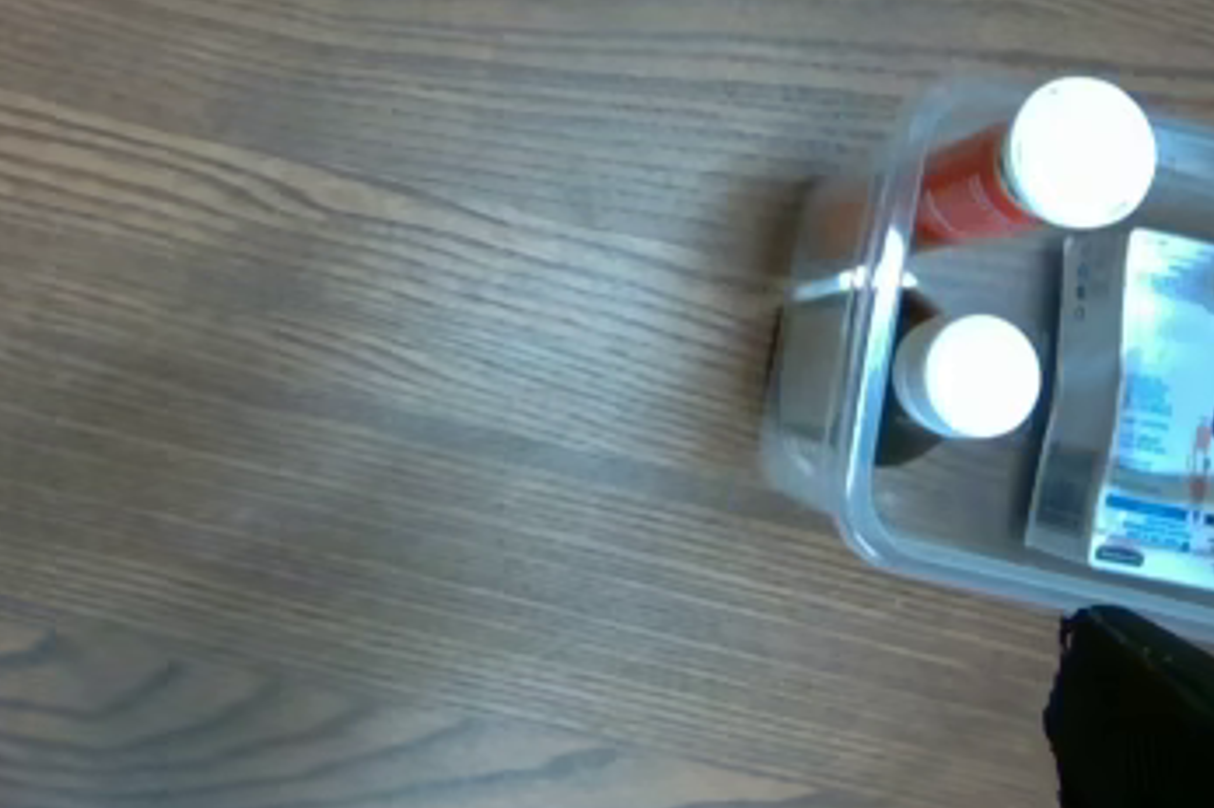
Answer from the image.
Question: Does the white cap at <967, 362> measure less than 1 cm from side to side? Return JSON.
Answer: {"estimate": false}

